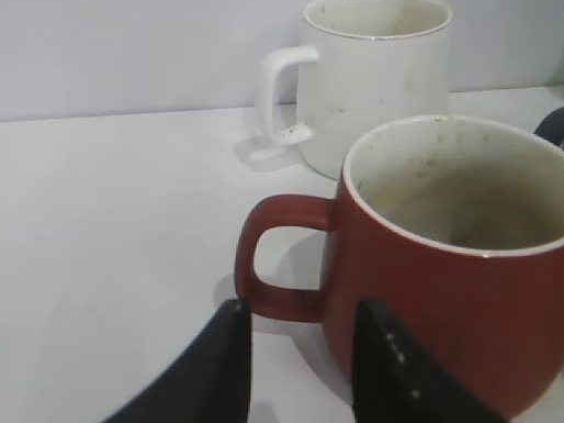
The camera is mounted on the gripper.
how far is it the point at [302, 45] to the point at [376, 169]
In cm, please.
~11.9 cm
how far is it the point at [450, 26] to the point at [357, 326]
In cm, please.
~22.1 cm
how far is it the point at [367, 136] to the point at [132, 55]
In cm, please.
~22.7 cm
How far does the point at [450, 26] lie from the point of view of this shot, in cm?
Around 28.0 cm.
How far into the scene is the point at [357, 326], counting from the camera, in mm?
The camera is 108 mm from the point at [357, 326].
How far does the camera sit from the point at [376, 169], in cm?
Looks like 19.8 cm.
